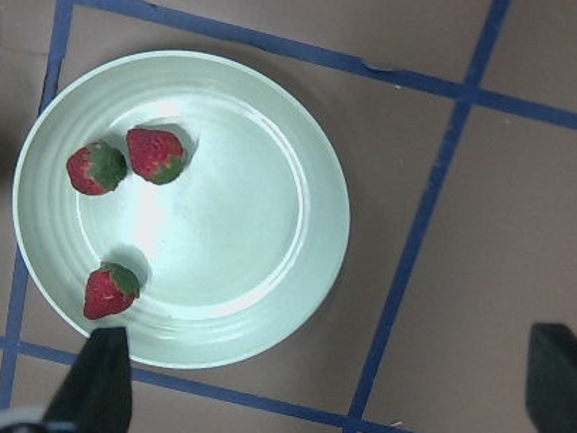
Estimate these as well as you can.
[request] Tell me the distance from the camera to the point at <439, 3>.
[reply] Around 36.8 cm.
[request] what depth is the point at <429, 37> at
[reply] Around 37.5 cm.
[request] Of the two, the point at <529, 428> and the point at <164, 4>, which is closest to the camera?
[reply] The point at <164, 4>.
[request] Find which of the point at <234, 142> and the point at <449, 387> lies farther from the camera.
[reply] The point at <449, 387>.
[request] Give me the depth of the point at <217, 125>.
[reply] Around 38.9 cm.
